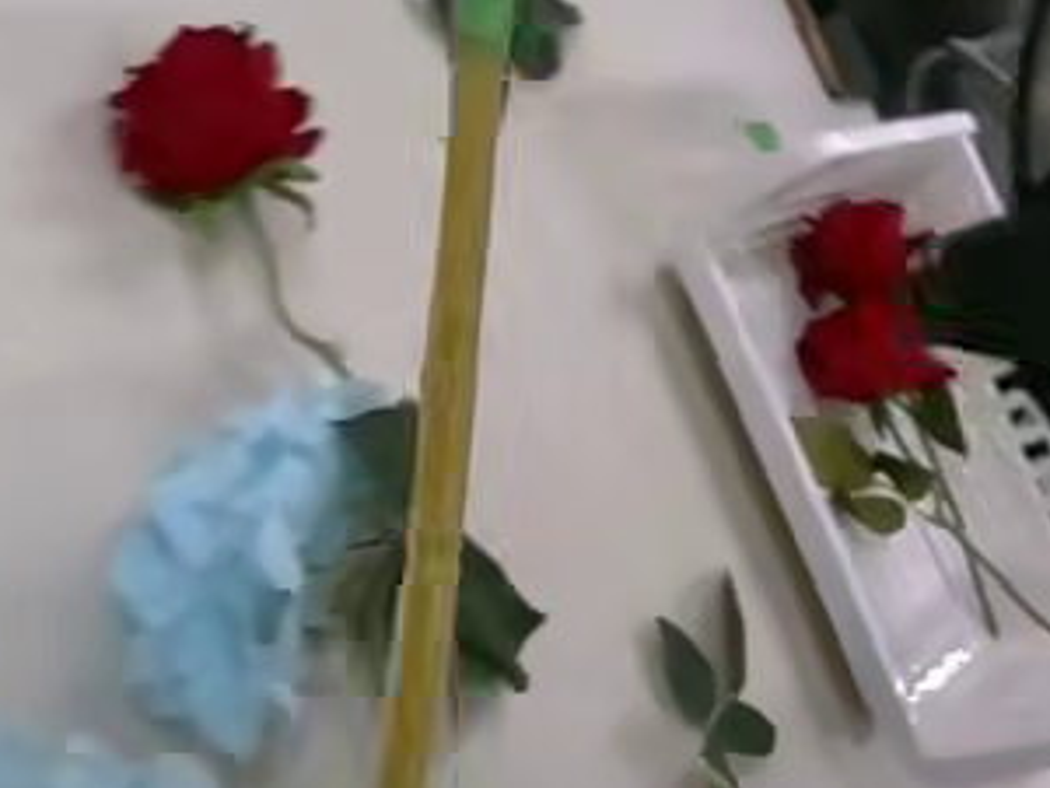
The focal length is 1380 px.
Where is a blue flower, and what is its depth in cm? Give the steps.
Location: (215, 597)
Opposite edges: (174, 723), (272, 402)
Span in the image = sqrt((272 - 174)**2 + (723 - 402)**2) = 336 px
Actual span ~ 12.3 cm
Distance = focal length * actual span / span in the image = 1380 * 12.3 / 336 = 50.5 cm
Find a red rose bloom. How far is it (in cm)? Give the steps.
Location: (869, 348)
Opposite edges: (859, 303), (883, 399)
Span in the image = sqrt((883 - 859)**2 + (399 - 303)**2) = 99 px
Actual span ~ 6.1 cm
Distance = focal length * actual span / span in the image = 1380 * 6.1 / 99 = 85.0 cm
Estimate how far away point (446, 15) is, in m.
0.774
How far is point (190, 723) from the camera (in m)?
0.506
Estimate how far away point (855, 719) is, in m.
0.801
